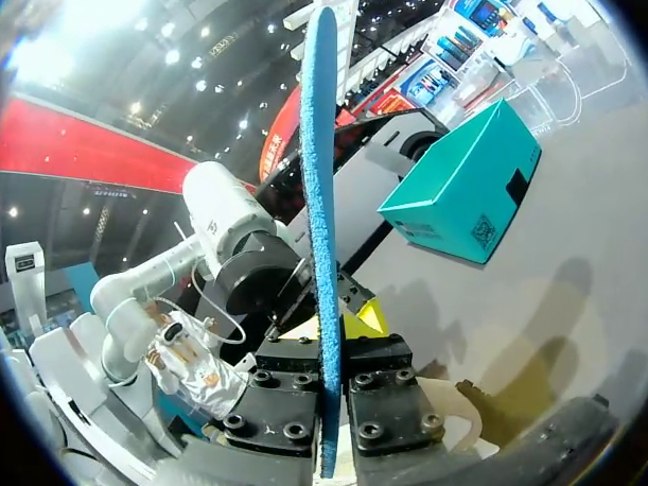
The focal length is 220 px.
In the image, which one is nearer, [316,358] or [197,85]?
[316,358]

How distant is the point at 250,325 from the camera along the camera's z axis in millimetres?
2551

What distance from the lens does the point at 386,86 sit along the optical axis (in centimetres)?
586.6

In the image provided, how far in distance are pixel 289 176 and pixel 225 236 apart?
2493mm

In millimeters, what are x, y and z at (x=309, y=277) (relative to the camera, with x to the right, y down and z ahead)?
(-15, 35, 230)

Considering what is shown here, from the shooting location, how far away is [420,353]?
28.6 cm

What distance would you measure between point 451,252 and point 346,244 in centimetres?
229.0

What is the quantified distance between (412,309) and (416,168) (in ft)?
1.438

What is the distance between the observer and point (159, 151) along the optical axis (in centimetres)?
409.2

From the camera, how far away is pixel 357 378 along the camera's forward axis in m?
0.066

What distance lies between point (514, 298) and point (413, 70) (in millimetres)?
7895

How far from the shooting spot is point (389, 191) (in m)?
2.593

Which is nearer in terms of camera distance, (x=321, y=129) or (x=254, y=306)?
(x=321, y=129)

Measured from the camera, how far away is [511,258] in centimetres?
24.0

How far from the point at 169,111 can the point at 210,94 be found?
112.1cm

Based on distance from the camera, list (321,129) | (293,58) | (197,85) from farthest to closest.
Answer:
1. (293,58)
2. (197,85)
3. (321,129)

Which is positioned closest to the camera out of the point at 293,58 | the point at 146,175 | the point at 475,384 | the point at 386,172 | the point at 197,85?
the point at 475,384

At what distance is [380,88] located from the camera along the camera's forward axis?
5.917 metres

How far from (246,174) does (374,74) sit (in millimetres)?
5312

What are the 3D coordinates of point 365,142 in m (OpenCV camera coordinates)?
(0.489, -1.202, 2.483)

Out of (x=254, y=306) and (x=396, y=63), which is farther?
(x=396, y=63)

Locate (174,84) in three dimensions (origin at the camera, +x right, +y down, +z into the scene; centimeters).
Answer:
(-347.2, -352.6, 329.1)

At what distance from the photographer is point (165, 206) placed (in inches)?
191.10
